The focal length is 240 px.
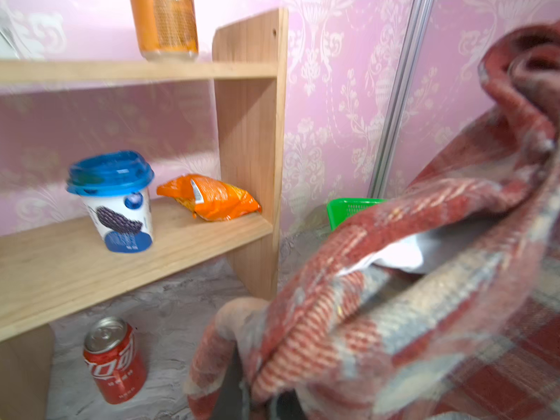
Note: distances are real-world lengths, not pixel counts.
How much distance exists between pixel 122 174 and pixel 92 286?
129 mm

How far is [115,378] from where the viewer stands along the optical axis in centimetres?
31.9

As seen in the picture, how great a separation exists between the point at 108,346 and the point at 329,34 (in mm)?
709

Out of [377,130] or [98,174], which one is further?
[377,130]

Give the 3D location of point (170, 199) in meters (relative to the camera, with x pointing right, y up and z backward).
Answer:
(-0.214, 0.019, -0.445)

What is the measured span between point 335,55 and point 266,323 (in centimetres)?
66.9

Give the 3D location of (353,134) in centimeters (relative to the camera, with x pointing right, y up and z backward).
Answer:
(21.7, 21.4, -74.6)

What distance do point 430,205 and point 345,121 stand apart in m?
0.680

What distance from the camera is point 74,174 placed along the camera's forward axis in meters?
0.256

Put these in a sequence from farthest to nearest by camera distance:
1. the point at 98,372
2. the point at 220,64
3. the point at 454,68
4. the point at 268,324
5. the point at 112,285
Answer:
the point at 454,68 > the point at 98,372 > the point at 112,285 > the point at 220,64 > the point at 268,324

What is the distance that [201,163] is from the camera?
52.1 cm

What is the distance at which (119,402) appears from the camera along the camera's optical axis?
13.68 inches

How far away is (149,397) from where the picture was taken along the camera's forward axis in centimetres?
36.2

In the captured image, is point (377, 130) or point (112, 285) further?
point (377, 130)

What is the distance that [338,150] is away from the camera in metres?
0.737

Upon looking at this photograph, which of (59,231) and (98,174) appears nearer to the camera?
(98,174)

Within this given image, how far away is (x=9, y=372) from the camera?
0.274 meters

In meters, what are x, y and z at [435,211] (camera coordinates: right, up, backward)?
(0.050, 0.000, -0.084)

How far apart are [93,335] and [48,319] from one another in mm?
104

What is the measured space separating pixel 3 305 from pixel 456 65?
3.114 ft

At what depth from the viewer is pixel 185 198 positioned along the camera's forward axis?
37.0 centimetres

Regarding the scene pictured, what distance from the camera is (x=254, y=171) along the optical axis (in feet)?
1.305

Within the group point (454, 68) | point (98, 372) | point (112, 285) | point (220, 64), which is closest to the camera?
point (220, 64)
